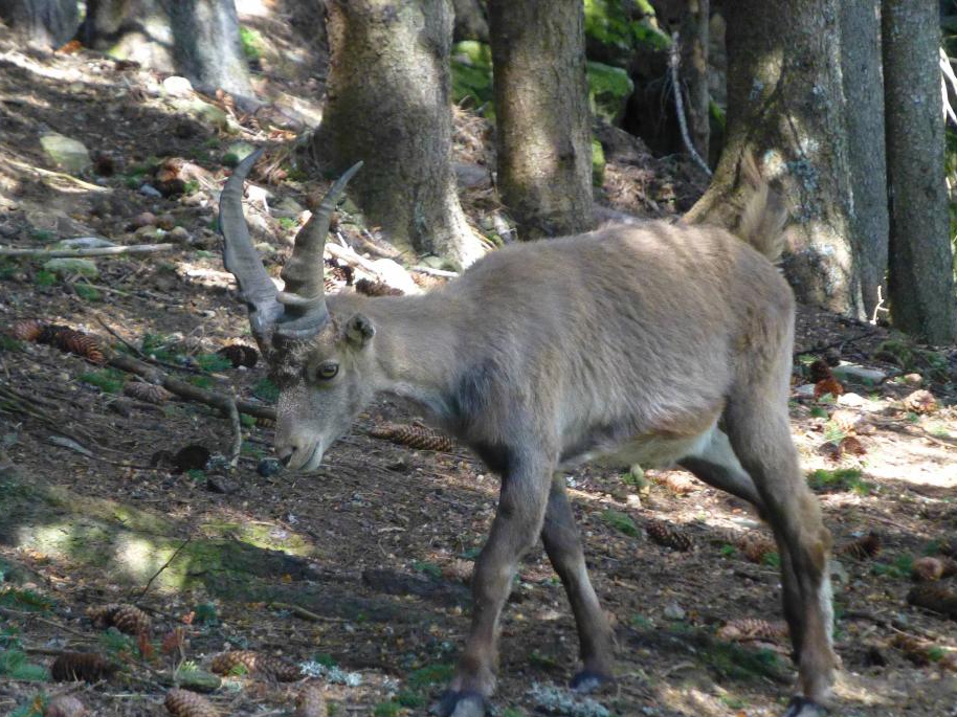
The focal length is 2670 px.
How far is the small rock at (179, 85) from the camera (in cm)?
2590.6
